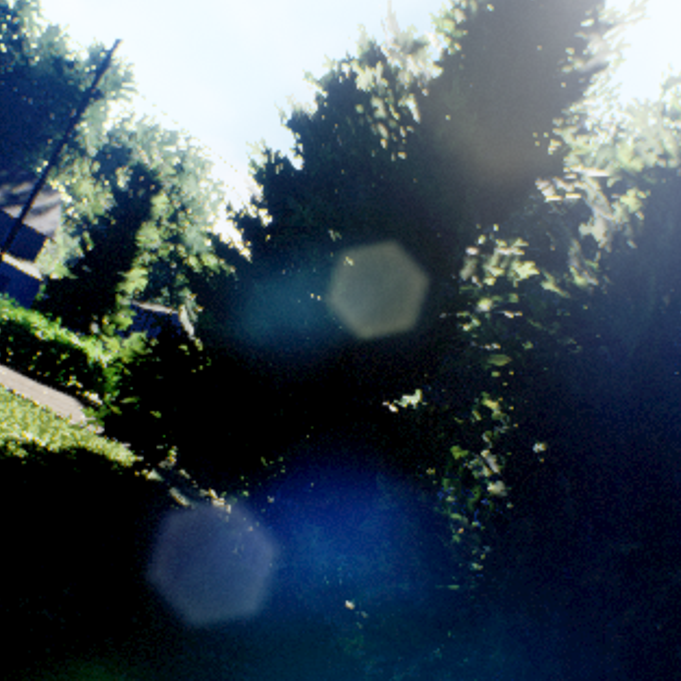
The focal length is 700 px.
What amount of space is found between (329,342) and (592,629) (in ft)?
21.0

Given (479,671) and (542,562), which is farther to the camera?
(479,671)

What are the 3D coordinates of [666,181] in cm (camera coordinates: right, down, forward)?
(369, -176, 833)

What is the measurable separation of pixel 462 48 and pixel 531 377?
26.1ft

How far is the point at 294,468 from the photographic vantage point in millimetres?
12095

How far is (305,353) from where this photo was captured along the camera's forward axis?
11.9 metres

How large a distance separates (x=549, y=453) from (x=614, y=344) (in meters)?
1.57

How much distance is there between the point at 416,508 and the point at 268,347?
224 inches

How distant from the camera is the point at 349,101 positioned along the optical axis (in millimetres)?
16189

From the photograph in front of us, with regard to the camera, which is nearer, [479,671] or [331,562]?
[479,671]

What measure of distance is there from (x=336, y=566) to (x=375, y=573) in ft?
16.6

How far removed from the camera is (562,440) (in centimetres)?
850

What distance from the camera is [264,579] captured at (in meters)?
12.2

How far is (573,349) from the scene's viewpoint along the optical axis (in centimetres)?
933

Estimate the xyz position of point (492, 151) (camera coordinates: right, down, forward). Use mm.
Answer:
(2547, -3139, 12318)

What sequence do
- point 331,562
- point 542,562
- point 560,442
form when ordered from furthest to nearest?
point 331,562 > point 560,442 > point 542,562

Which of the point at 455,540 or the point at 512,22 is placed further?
the point at 512,22

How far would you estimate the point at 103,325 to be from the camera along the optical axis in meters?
52.5

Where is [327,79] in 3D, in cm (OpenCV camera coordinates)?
(-34, -577, 1629)

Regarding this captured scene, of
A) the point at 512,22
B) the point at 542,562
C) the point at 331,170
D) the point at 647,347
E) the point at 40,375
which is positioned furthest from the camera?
the point at 40,375

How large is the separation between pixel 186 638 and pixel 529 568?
155 inches

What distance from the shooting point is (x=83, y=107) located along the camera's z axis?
83.6 feet

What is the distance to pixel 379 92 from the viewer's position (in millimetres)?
12557
